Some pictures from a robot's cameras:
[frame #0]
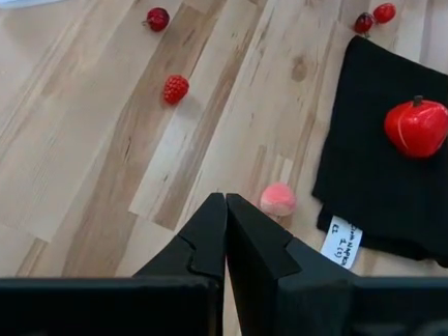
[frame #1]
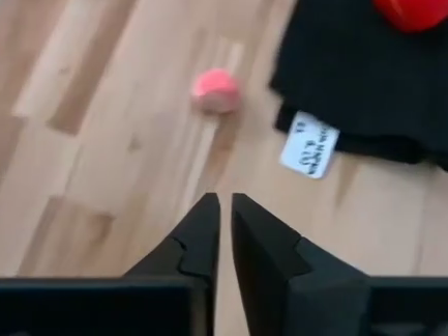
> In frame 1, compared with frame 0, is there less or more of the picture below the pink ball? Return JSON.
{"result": "more"}
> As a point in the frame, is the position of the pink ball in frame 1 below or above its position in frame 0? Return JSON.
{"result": "above"}
